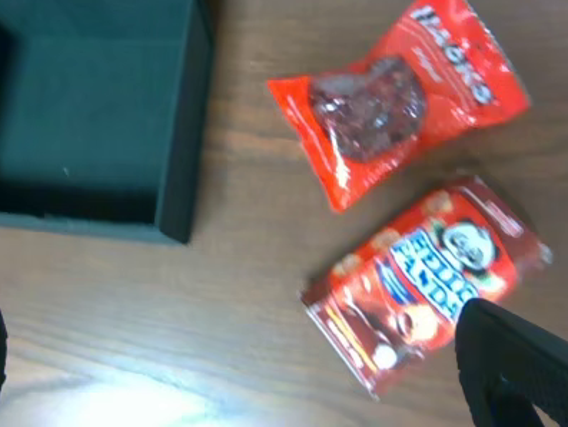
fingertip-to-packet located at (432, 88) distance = 299 mm.
